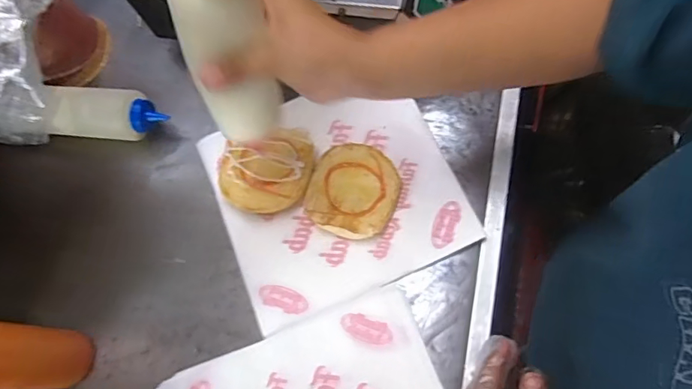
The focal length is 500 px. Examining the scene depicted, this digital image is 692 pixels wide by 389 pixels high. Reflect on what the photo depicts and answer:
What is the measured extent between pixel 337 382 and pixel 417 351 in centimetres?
8.5

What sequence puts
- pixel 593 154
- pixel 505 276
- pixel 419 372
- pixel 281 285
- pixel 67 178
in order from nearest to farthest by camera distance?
1. pixel 419 372
2. pixel 281 285
3. pixel 67 178
4. pixel 505 276
5. pixel 593 154

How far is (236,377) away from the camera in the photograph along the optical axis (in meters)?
0.513

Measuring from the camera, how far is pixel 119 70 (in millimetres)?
727

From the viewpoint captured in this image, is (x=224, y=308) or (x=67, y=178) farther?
(x=67, y=178)

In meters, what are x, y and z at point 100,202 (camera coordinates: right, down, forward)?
(-0.302, 0.010, 0.634)

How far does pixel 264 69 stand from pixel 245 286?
0.247 metres

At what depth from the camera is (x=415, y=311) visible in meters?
0.510

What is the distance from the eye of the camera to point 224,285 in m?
0.557

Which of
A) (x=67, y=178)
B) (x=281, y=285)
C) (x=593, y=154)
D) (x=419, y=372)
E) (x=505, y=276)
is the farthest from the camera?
(x=593, y=154)

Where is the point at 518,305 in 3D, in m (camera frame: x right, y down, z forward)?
(0.329, 0.211, 0.943)

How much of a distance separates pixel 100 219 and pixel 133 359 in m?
0.180

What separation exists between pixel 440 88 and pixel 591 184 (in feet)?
4.286

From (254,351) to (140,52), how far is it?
447 millimetres

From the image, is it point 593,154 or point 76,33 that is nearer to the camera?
point 76,33

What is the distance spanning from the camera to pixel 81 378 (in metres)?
0.541

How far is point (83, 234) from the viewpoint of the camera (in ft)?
2.057

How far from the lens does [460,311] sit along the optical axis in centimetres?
50.3

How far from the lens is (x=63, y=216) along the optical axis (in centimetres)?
64.5

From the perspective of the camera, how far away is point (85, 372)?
0.542m

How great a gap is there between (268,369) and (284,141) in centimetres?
24.4

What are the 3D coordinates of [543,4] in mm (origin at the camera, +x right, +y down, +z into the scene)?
(160, -154, 402)

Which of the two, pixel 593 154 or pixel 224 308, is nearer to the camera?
pixel 224 308
